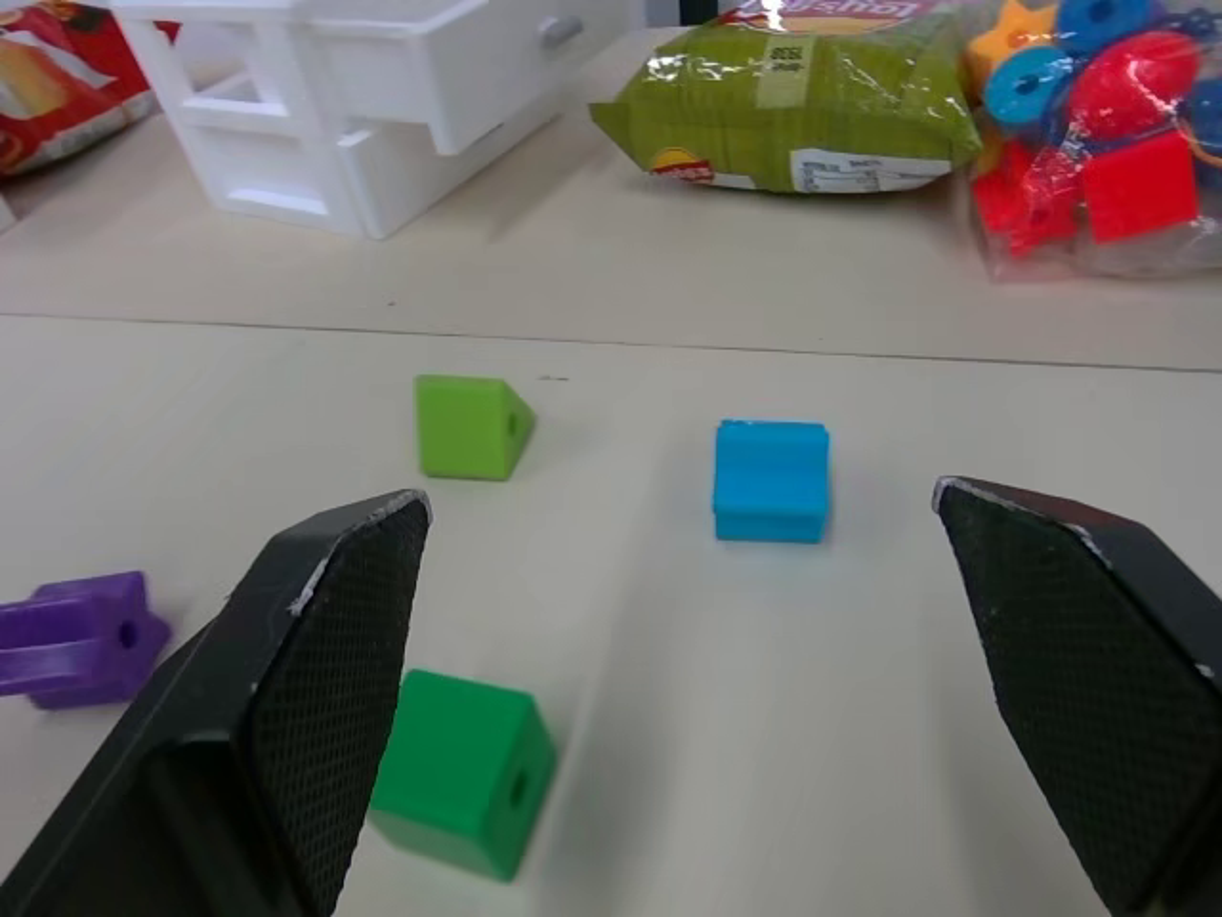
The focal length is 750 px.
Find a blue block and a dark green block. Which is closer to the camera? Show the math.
Blue block: at (774, 480), depth ≈ 19.1 cm
Dark green block: at (463, 770), depth ≈ 13.6 cm
Depths: 13.6 < 19.1
Closer to the camera: dark green block
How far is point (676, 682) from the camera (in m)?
0.17
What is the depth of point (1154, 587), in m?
0.07
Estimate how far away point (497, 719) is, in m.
0.14
